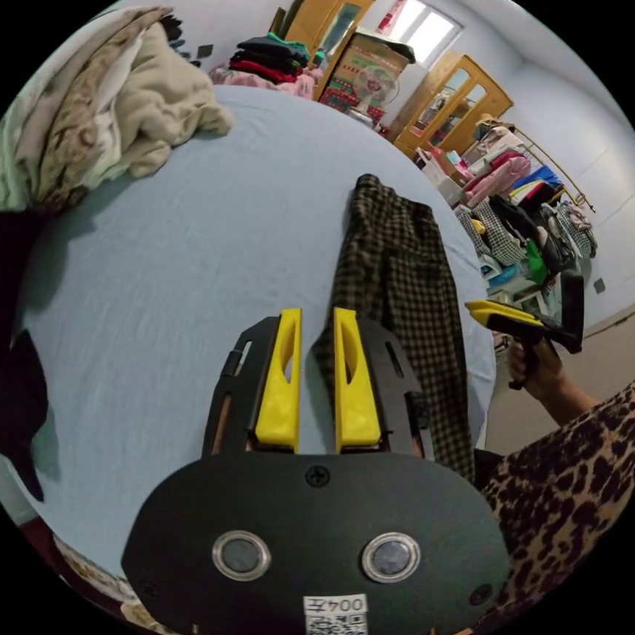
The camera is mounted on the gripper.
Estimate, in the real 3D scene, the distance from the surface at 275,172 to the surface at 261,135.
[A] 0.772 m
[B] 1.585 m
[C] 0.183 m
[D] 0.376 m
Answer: C
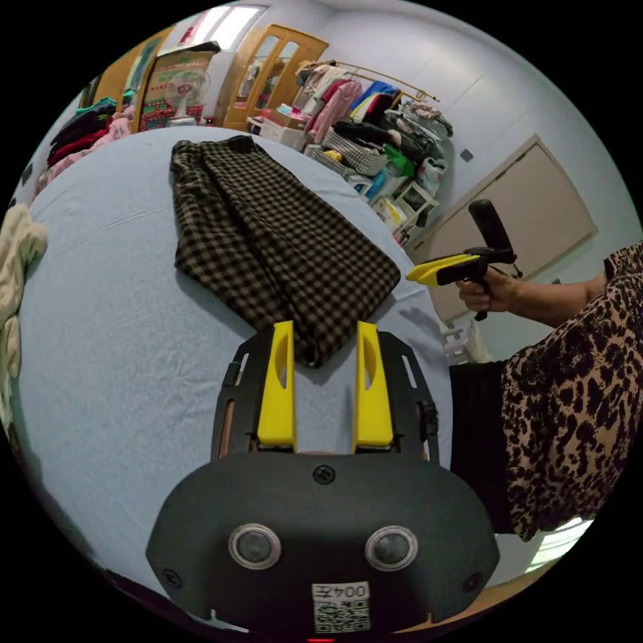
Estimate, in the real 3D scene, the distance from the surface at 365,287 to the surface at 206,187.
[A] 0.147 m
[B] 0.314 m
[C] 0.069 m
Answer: B
